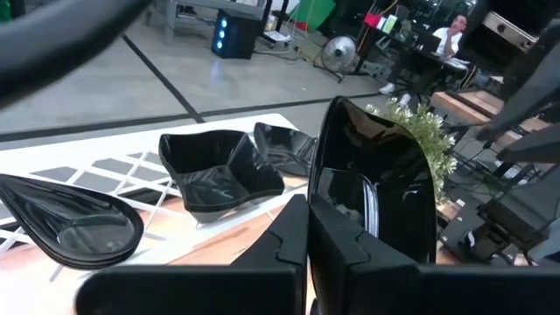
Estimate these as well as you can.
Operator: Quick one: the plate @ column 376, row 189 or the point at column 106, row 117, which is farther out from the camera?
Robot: Of the point at column 106, row 117 and the plate @ column 376, row 189, the camera is farther from the point at column 106, row 117.
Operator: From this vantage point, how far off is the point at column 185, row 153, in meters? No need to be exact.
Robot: The range from the camera to the point at column 185, row 153 is 0.26 m.
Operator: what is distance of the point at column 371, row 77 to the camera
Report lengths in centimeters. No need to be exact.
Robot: The estimated depth of the point at column 371, row 77 from the camera is 473 cm.
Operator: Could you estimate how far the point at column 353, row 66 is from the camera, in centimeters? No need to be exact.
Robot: Along the camera's viewing axis, the point at column 353, row 66 is 436 cm out.
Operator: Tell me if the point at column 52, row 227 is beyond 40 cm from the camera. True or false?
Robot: False
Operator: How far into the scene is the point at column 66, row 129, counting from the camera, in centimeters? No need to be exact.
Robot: The point at column 66, row 129 lies at roughly 171 cm from the camera.
